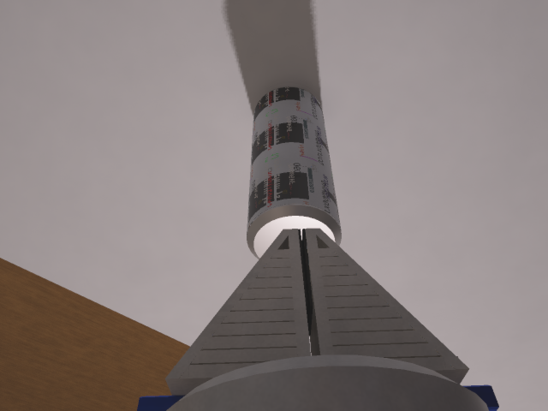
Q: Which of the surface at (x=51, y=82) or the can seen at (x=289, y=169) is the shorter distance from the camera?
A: The can seen at (x=289, y=169).
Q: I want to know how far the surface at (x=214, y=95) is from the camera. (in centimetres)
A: 33.2 centimetres.
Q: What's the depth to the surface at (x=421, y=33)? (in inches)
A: 11.8 inches.
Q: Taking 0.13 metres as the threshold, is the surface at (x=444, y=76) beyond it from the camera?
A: Yes.
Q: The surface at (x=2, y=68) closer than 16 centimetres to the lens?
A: No.
